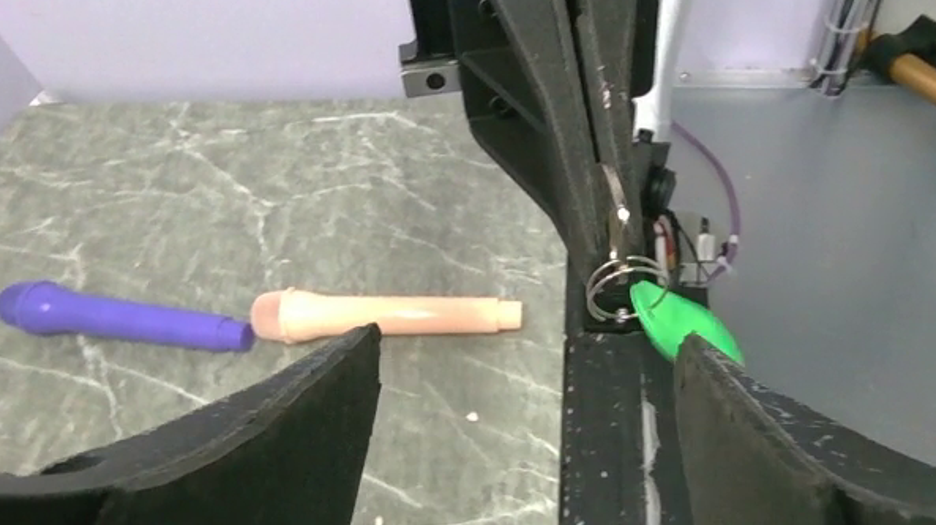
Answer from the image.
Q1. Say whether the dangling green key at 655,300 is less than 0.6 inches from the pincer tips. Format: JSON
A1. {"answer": false}

